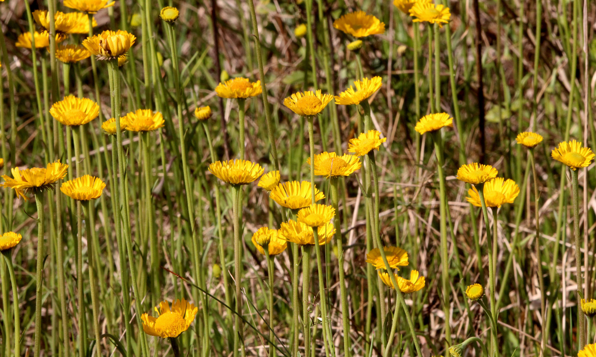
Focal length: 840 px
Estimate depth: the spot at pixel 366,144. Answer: 67.0 centimetres
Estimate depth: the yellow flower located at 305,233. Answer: 65.6 centimetres
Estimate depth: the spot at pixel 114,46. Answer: 65.4 centimetres
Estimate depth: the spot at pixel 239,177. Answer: 67.1 centimetres
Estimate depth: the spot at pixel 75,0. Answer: 83.1 centimetres
